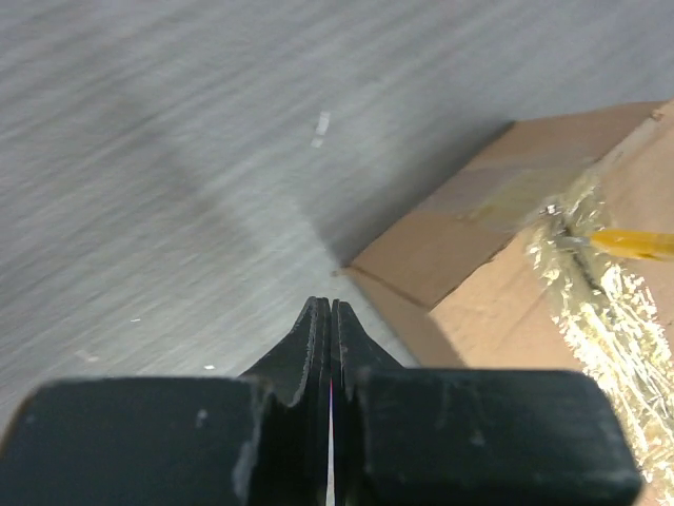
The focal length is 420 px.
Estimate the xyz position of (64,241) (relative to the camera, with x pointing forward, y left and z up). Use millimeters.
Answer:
(218, 146, 7)

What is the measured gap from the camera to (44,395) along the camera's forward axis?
0.033 m

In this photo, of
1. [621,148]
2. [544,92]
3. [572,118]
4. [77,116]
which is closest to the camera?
[621,148]

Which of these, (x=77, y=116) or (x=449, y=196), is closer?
(x=77, y=116)

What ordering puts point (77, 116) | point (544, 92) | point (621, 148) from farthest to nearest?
1. point (544, 92)
2. point (77, 116)
3. point (621, 148)

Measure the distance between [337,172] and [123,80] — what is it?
12.6 centimetres

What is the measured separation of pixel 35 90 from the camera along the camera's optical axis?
0.666 feet

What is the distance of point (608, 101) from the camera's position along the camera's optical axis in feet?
1.026

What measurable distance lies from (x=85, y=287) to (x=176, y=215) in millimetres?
62

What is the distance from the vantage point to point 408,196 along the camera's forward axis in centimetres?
27.5

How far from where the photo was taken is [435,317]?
178 millimetres

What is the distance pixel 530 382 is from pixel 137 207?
23.3 cm

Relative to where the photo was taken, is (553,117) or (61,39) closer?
(61,39)

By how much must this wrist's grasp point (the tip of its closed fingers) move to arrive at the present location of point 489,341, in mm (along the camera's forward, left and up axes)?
(41, -73, -21)

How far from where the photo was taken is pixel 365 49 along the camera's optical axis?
250 millimetres

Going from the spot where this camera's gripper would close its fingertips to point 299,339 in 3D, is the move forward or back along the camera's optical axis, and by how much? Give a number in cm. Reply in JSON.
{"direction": "back", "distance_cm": 4.9}

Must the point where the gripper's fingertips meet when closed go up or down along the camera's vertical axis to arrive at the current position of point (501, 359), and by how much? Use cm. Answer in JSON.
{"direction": "down", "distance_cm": 3.1}

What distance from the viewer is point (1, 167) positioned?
0.670 feet

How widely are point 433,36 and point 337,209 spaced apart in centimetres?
12.6

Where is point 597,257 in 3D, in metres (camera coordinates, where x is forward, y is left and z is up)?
(0.196, -0.124, -0.001)

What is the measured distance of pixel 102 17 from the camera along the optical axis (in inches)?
8.12

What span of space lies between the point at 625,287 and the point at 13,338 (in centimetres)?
31.8

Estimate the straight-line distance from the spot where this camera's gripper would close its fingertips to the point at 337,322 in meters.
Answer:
0.034

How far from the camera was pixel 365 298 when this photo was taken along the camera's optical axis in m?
0.278

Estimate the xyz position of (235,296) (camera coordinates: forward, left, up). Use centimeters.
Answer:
(25.1, 6.2, -2.5)

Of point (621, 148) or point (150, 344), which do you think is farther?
point (150, 344)

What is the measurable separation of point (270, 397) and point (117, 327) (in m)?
0.232
